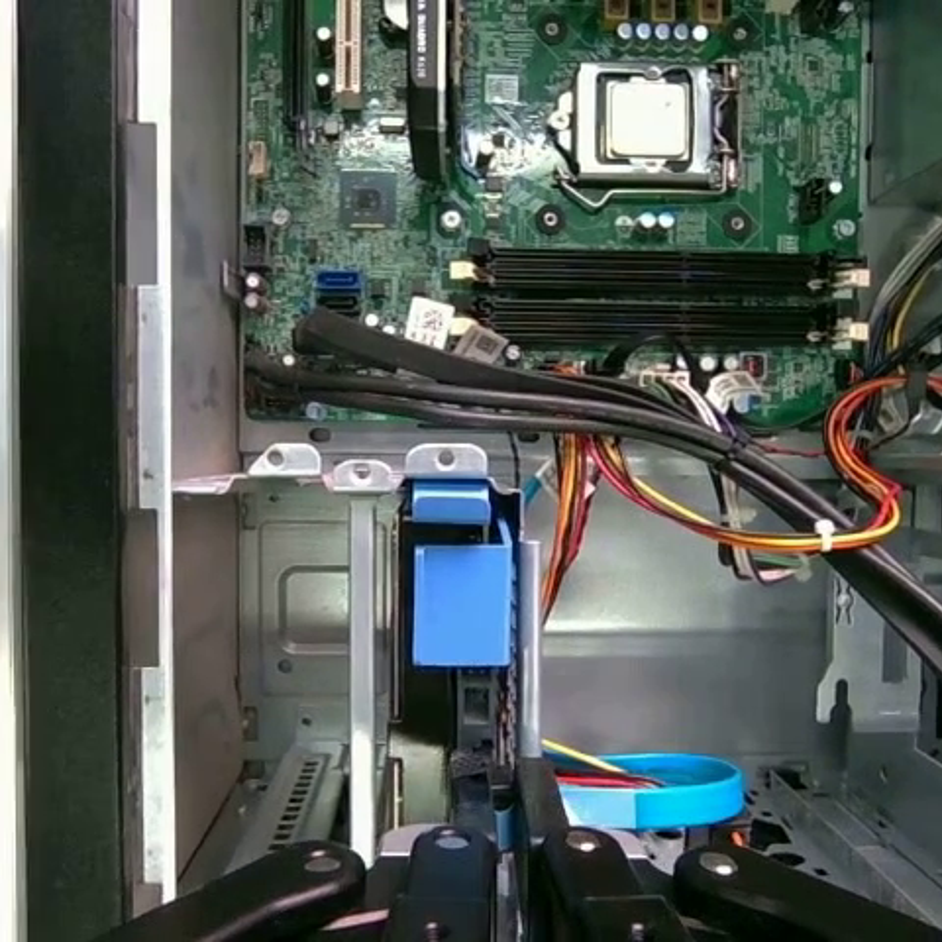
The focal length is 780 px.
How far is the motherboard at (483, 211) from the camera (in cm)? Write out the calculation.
True span: about 24.5 cm
Endpoints: (242, 211), (858, 211)
Span in the image = 858 - 242 = 616 px
Depth = focal length * true span / span in the image = 780 * 24.5 / 616 = 31.0 cm
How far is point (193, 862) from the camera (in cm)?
23.3
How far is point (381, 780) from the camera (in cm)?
16.9
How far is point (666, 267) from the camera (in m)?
0.300
